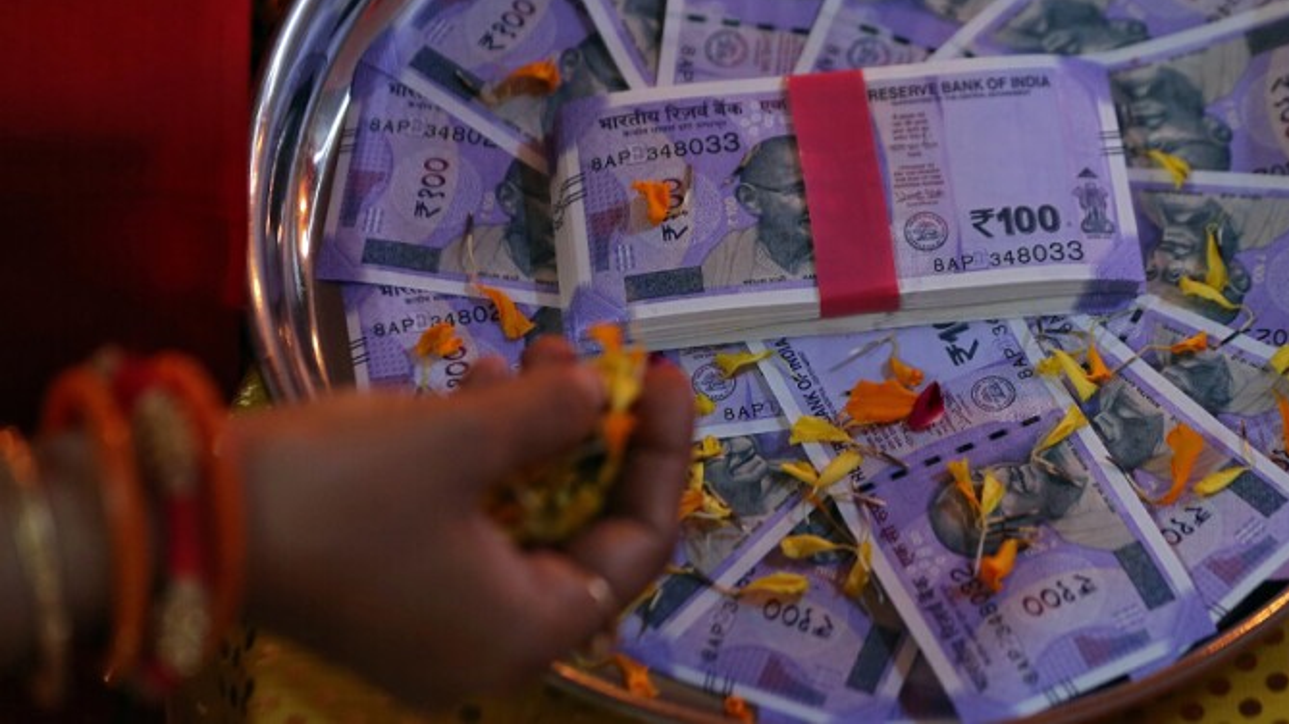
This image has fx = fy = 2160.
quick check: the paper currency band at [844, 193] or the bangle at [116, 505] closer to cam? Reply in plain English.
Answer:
The bangle is in front.
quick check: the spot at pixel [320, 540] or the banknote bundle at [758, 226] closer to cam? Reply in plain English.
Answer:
The spot at pixel [320, 540] is in front.
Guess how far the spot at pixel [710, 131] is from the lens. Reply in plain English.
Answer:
About 57.5 centimetres.
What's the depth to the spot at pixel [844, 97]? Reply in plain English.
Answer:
The camera is 57.9 centimetres from the spot at pixel [844, 97].
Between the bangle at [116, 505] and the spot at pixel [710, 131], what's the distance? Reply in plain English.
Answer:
Roughly 22.6 centimetres.
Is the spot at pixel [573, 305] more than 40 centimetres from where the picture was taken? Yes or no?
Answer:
yes
